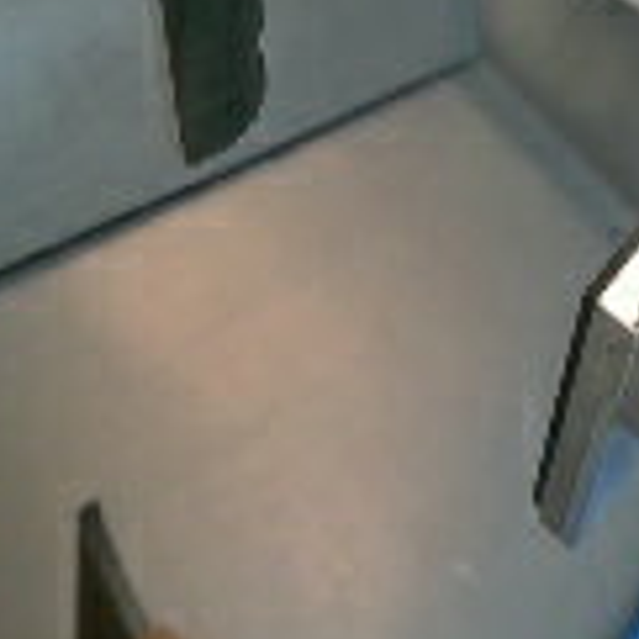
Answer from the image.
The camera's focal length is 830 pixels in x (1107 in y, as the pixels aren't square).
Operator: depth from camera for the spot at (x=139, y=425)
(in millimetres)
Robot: approx. 362mm
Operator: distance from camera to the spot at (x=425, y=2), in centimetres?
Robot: approx. 56.6cm
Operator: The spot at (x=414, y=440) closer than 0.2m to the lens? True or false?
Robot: false
